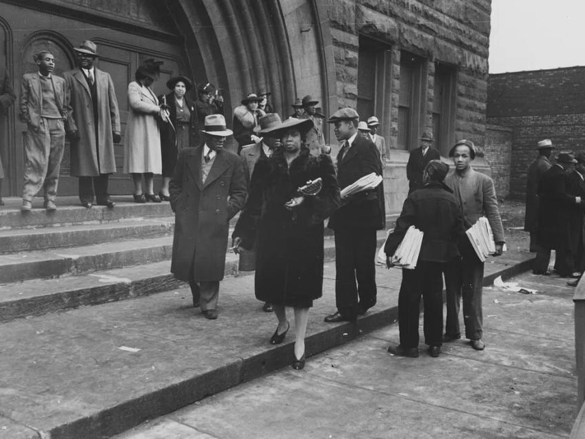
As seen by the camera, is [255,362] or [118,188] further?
[118,188]

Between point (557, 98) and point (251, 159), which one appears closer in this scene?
point (251, 159)

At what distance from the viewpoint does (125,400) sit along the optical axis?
3680 millimetres

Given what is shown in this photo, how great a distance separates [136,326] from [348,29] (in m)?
8.61

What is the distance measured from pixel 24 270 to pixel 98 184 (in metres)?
2.39

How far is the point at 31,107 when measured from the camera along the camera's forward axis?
690cm

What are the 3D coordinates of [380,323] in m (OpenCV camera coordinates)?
(0.95, 1.12, 6.52)

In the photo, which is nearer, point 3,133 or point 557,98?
point 3,133

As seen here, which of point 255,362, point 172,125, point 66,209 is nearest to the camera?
point 255,362

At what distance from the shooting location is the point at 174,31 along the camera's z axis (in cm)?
1087

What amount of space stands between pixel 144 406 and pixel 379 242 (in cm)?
718

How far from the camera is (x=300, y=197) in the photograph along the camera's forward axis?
496 cm

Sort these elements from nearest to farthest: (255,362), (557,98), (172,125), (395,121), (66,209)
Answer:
(255,362) → (66,209) → (172,125) → (395,121) → (557,98)

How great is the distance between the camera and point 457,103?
16.5 m

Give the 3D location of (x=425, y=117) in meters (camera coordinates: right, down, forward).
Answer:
(3.30, -2.52, 15.04)

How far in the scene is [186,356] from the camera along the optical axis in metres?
4.56

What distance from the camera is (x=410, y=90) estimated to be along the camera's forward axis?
49.5 feet

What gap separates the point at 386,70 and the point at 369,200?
842cm

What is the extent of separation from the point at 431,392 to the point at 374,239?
189 centimetres

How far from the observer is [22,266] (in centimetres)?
580

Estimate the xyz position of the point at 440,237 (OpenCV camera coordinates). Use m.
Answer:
(1.29, 0.16, 5.28)

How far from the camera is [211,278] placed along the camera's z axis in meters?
5.73

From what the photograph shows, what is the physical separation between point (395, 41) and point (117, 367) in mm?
11118
